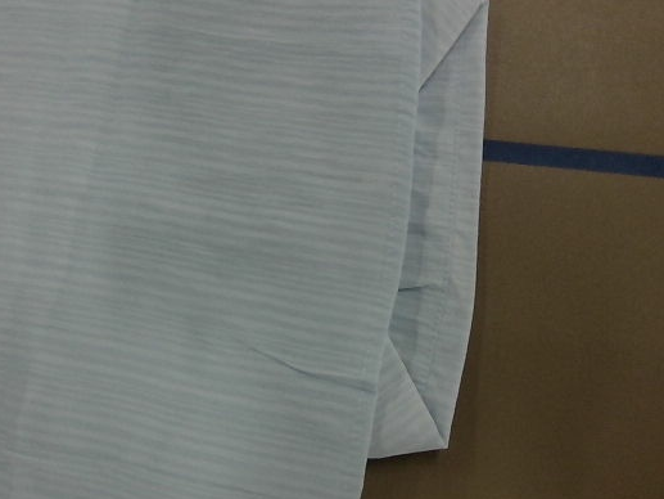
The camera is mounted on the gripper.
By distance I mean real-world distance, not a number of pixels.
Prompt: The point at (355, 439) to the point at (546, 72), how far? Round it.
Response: ~7 inches

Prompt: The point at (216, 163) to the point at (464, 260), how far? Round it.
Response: ~5 inches

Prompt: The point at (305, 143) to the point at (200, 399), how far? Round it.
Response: ~5 inches

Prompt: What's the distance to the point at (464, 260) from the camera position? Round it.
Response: Roughly 10 inches.

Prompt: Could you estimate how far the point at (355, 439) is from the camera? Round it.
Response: That's 10 inches.

